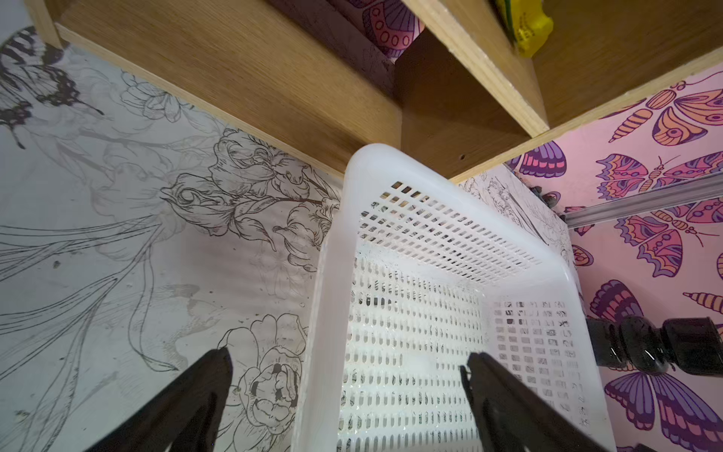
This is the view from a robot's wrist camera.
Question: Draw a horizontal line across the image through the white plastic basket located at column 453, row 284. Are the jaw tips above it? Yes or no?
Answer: no

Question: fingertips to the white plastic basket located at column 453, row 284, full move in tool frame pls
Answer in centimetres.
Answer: right: 13.8 centimetres, then down: 13.6 centimetres, then forward: 20.5 centimetres

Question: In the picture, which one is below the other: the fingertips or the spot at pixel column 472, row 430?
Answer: the spot at pixel column 472, row 430

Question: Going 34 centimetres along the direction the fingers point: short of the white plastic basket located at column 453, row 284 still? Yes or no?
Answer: no

